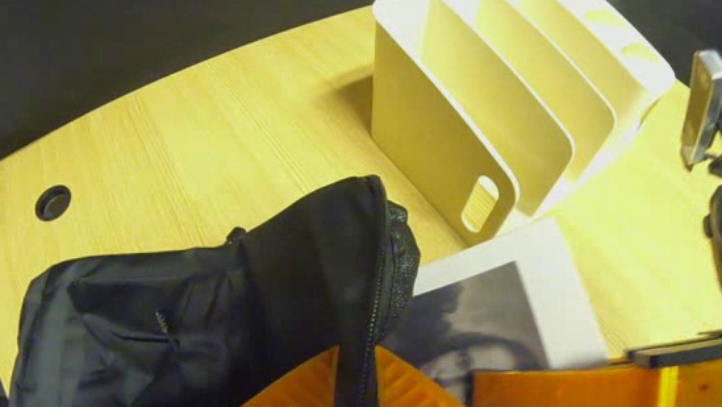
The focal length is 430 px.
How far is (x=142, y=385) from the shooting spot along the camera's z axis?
0.873 feet

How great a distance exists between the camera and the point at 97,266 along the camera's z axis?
322mm

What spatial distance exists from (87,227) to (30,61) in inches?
9.68

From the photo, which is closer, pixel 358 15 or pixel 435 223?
pixel 435 223

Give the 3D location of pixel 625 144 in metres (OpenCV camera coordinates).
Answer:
(0.381, -0.093, 0.515)

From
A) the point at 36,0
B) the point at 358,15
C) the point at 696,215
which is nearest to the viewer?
the point at 36,0

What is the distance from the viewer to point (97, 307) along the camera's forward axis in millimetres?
296

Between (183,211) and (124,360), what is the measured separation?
8.05 inches

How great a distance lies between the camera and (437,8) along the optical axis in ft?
1.302

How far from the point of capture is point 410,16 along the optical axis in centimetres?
40.4

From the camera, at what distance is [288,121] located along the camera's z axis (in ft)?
1.682

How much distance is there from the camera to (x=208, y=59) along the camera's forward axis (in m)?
0.574

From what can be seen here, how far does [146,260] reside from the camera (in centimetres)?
33.4

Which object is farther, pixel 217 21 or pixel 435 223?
pixel 217 21

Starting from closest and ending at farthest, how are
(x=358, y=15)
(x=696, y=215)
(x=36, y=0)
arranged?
(x=36, y=0)
(x=696, y=215)
(x=358, y=15)

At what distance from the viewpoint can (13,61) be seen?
1.137 ft

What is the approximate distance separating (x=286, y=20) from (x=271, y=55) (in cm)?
7.3

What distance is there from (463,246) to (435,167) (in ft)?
0.318

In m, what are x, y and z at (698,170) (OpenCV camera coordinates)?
(0.539, -0.054, 0.509)

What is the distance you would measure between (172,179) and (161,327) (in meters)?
0.221

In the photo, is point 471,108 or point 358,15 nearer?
point 471,108

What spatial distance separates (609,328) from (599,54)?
0.366 metres

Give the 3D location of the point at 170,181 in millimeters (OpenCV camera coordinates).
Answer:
(-221, -28, 452)
